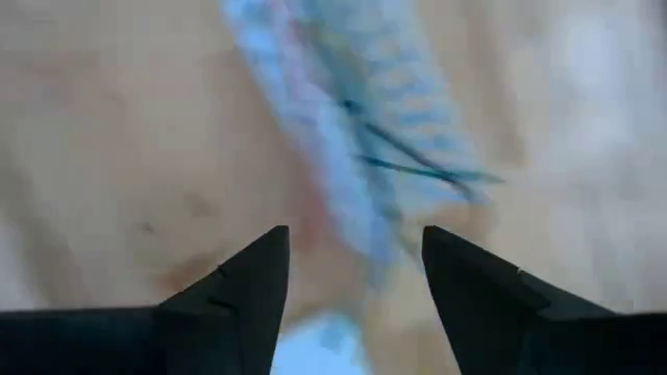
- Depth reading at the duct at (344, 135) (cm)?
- 16.3 cm
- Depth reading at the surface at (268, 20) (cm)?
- 15.0 cm
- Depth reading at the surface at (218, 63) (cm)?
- 14.5 cm
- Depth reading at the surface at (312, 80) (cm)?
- 15.7 cm
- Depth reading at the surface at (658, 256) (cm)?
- 24.0 cm
